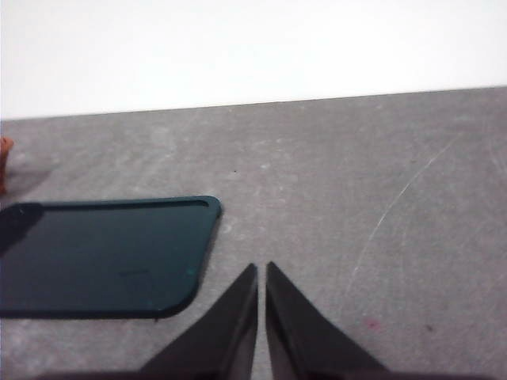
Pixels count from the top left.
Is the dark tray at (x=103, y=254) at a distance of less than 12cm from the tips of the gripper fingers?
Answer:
Nope.
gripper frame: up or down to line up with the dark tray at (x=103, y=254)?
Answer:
Down.
